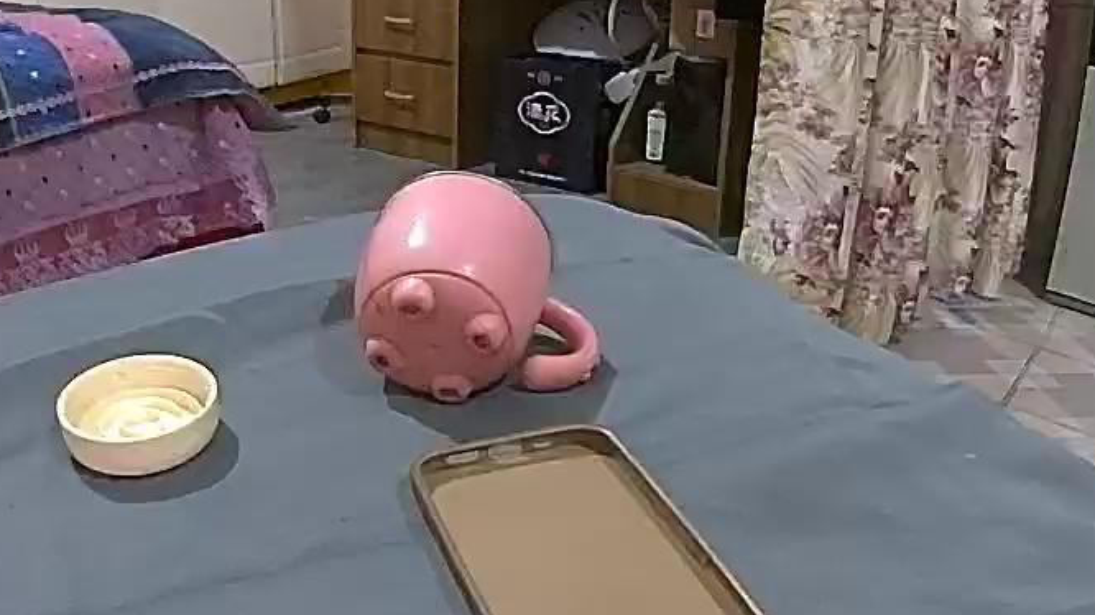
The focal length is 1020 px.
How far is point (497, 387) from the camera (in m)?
0.411
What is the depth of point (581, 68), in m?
2.260
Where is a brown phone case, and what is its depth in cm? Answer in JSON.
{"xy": [586, 579], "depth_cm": 30.0}
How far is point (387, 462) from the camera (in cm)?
35.9
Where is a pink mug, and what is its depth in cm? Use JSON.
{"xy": [457, 260], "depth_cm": 37.9}
